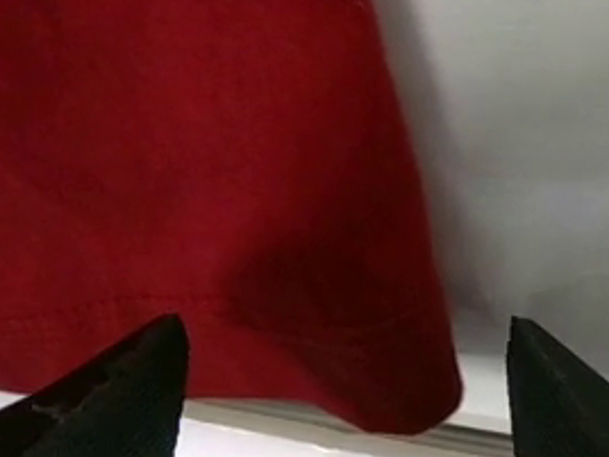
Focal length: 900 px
The spot at pixel x=557, y=255 vs the spot at pixel x=496, y=408: is the first one nearer the camera?
1) Yes
2) No
Answer: 1
Where along the depth axis is the spot at pixel x=489, y=30, counting from the camera?
1) 11.2 centimeters
2) 6.5 centimeters
Answer: 1
Could you check which is nearer to the camera, the spot at pixel x=348, y=417 or the spot at pixel x=32, y=28?
1) the spot at pixel x=348, y=417
2) the spot at pixel x=32, y=28
Answer: 2
Estimate how far from the lens the spot at pixel x=62, y=362 is.
1) 18.5 centimeters
2) 34.7 centimeters
Answer: 1
Could you estimate how far the spot at pixel x=496, y=392 is from the camera?
1) 28.9 centimeters
2) 9.2 centimeters
3) 16.3 centimeters
Answer: 3
Any idea how far the spot at pixel x=348, y=417 is from the spot at pixel x=62, y=362?
1) 3.8 centimeters
2) 2.4 centimeters
3) 6.2 centimeters
4) 1.5 centimeters
Answer: 3
